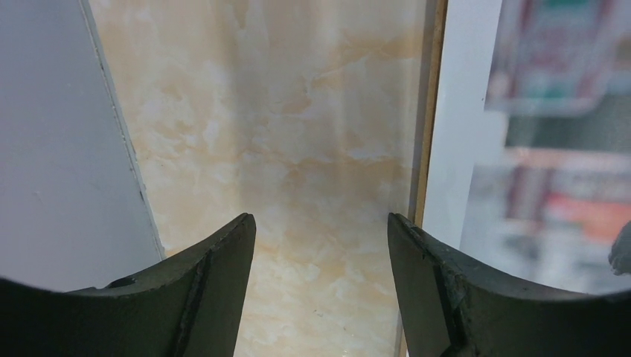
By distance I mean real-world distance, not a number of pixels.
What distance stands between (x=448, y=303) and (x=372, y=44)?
0.314 feet

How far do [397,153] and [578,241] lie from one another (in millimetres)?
81

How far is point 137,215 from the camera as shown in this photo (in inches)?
9.01

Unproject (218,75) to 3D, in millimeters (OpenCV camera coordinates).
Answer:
(-48, -49, 151)

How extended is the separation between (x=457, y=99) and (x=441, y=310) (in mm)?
79

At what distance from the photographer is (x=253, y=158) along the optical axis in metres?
0.16

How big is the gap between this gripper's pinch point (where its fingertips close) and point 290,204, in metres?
0.02

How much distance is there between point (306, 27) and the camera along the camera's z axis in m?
0.13

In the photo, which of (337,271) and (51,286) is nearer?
(337,271)

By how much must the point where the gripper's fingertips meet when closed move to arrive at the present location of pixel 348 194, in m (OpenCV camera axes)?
(0.013, -0.012, 0.005)

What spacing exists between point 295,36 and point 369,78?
0.04 m

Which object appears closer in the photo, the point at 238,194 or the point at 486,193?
the point at 486,193

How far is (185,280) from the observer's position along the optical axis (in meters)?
0.07

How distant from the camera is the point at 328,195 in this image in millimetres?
157

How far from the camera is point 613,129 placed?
0.11 metres

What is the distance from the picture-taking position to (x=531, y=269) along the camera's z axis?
0.14 m

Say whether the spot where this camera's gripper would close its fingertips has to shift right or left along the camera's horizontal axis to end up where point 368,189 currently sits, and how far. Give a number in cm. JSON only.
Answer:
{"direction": "right", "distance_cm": 2.2}

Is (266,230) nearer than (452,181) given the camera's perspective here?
No

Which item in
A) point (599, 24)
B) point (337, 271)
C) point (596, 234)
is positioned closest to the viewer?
point (599, 24)

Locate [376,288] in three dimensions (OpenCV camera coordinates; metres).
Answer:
(0.030, 0.058, 0.170)

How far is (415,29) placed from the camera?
118 mm

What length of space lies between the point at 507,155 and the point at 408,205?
0.147ft

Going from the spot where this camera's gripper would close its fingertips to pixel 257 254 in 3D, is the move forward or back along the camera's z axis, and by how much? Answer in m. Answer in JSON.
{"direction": "forward", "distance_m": 0.038}

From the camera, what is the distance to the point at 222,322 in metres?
0.10

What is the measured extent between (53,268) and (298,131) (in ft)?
0.63

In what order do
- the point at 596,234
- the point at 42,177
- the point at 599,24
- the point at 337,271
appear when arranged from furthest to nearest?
the point at 42,177
the point at 337,271
the point at 596,234
the point at 599,24

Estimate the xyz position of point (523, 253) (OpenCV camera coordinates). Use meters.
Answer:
(0.088, 0.033, 0.139)
